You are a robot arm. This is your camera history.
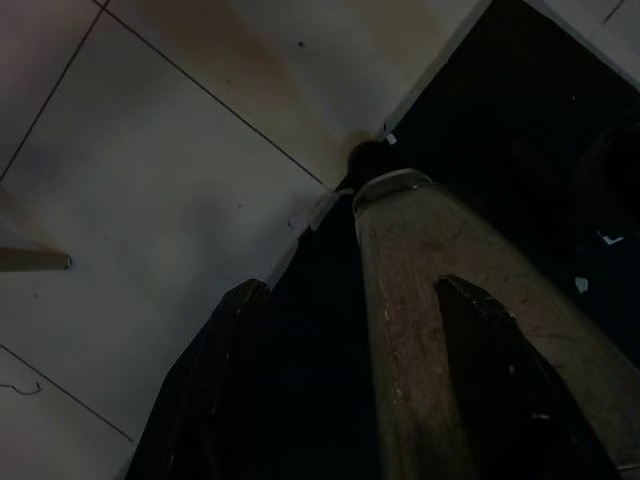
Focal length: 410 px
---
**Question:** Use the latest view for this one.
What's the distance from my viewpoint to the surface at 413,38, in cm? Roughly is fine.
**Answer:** 62 cm

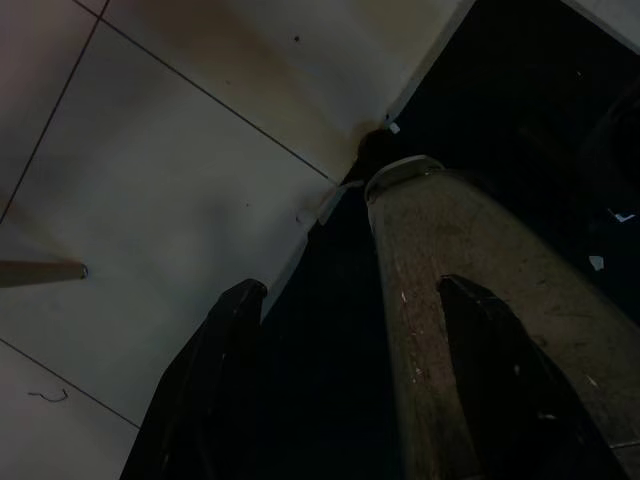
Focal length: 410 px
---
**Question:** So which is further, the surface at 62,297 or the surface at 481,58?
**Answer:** the surface at 62,297

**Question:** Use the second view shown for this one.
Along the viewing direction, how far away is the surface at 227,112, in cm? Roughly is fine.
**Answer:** 66 cm

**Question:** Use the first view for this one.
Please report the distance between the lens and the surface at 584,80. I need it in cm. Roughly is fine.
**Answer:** 61 cm

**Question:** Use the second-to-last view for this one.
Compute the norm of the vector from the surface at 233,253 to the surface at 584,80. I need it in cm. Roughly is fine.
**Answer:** 61 cm

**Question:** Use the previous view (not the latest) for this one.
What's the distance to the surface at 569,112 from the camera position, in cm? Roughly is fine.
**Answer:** 62 cm

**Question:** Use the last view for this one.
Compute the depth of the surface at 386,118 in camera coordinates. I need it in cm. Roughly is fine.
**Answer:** 64 cm

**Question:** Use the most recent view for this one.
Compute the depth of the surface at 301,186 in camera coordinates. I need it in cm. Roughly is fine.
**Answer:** 67 cm

